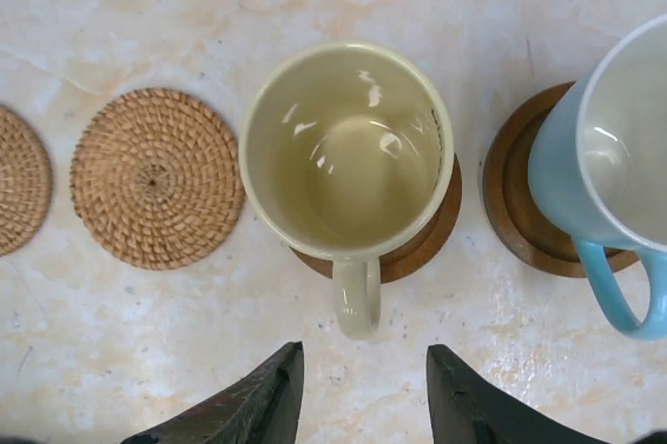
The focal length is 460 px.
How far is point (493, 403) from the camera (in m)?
0.094
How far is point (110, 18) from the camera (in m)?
0.272
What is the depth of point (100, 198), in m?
0.277
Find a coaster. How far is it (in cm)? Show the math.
Pixel: (156, 179)
Edges: (95, 116), (221, 242)
Apparent span = sqrt((221 - 95)^2 + (242 - 116)^2) = 178 px
Real span: about 10.7 cm
Distance = focal length * real span / apparent span = 460 * 10.7 / 178 = 27.7 cm
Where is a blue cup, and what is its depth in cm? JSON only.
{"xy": [642, 156], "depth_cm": 24.0}
